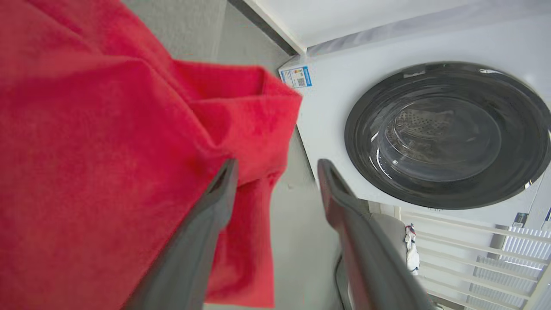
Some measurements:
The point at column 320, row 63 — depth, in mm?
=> 573 mm
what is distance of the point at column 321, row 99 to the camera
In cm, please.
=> 63.3 cm
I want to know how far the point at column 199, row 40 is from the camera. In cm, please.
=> 16.1 cm
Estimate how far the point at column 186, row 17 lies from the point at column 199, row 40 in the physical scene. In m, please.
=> 0.017 m
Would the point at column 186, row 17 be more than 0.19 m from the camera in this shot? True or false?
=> false
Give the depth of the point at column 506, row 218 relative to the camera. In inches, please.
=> 22.0 in
